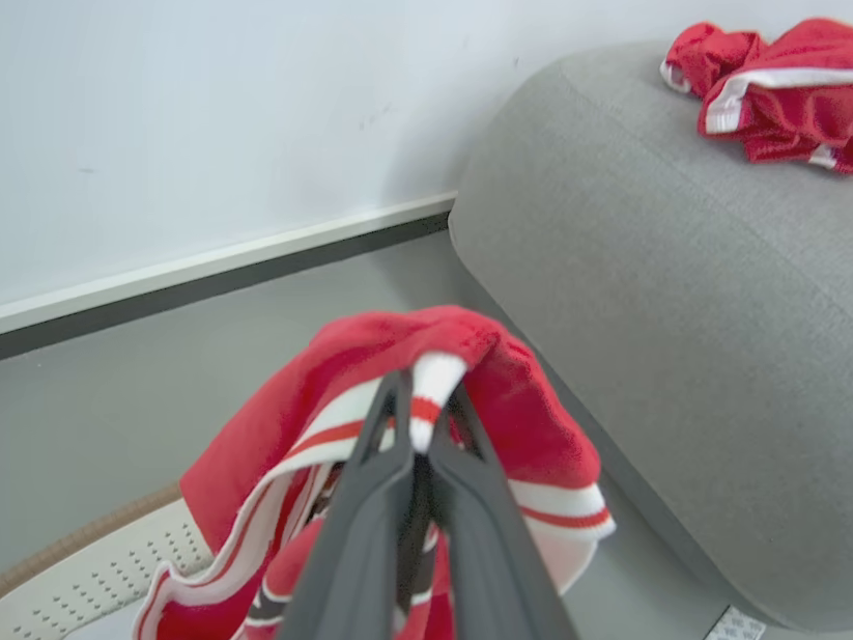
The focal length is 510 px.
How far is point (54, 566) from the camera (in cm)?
30.7
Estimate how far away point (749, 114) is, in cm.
36.6
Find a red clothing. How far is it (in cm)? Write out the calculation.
Pixel: (802, 94)
Edge pixels: (792, 159), (808, 20)
Size in the image = √((808 − 792)² + (159 − 20)²) = 140 px
Physical size ≈ 10.2 cm
Depth = focal length × physical size / size in the image = 510 × 10.2 / 140 = 37.2 cm
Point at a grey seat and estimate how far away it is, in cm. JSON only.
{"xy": [797, 320], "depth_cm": 34.9}
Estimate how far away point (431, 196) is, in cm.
72.9
